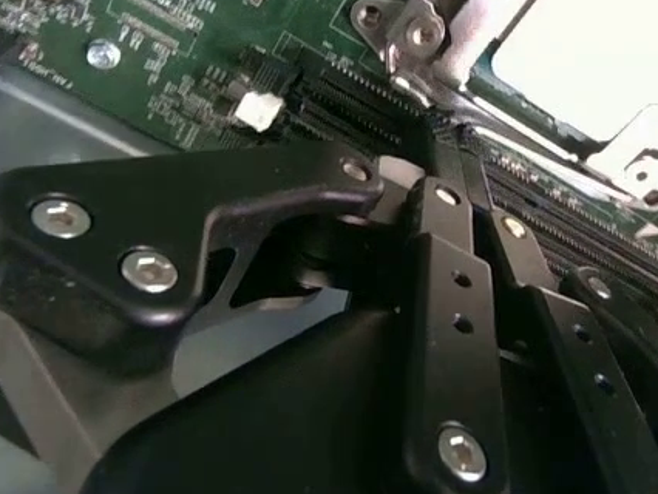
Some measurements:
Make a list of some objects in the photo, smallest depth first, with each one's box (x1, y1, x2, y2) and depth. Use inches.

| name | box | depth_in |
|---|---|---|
| silver screw | [439, 426, 487, 483] | 2.5 |
| silver screw | [120, 250, 178, 293] | 2.7 |
| silver screw | [31, 199, 91, 239] | 2.8 |
| silver screw | [341, 159, 371, 182] | 4.4 |
| silver screw | [406, 17, 445, 56] | 5.7 |
| silver screw | [86, 39, 122, 71] | 6.1 |

